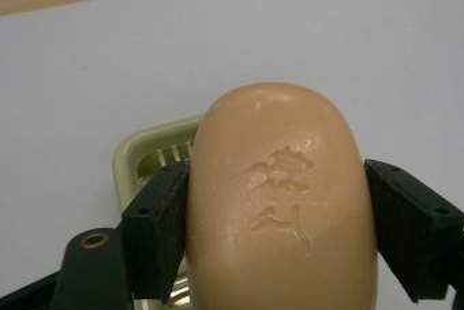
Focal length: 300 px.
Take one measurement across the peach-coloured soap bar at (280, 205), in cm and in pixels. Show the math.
True size ≈ 5.2 cm
Endpoints: (187, 205), (370, 205)
Size in pixels = 370 - 187 = 183 px
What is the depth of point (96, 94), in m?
0.220
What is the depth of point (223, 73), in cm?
23.6
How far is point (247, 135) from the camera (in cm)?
8.4
